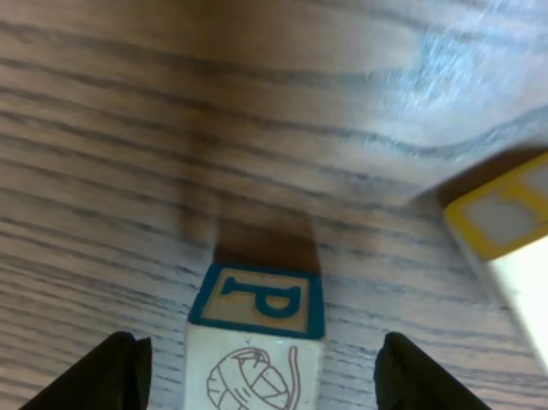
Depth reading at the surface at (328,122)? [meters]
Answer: 0.104 m
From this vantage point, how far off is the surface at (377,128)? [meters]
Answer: 0.104 m
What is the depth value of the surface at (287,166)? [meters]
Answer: 0.108 m
